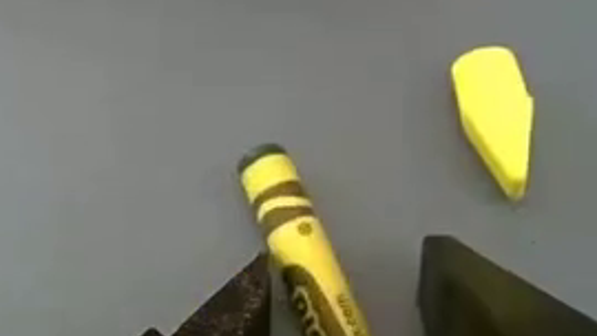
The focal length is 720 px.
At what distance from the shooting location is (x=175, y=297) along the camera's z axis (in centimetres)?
10.7

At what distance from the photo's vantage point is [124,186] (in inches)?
4.54

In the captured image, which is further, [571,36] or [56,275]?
[571,36]

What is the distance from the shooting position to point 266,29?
131mm

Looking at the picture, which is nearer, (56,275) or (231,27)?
(56,275)

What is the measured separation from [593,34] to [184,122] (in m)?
0.076

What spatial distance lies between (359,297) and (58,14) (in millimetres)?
76

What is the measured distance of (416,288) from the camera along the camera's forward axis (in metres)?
0.109

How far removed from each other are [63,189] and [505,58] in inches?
2.98

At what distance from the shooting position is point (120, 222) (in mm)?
112

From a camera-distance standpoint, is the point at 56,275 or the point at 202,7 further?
the point at 202,7

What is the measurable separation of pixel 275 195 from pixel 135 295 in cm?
2.6

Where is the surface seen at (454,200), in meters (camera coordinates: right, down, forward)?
(0.025, 0.005, 0.116)

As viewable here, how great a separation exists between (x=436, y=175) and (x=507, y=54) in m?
0.024

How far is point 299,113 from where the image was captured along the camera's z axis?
12.2 centimetres

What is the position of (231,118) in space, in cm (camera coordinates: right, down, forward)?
(-1.2, -0.9, 12.2)

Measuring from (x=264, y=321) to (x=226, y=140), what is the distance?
0.042m

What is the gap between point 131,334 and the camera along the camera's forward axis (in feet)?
0.342

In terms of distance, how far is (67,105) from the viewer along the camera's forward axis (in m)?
0.122

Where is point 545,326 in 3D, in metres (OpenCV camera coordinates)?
(0.026, 0.016, 0.076)

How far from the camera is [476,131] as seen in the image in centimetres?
11.6
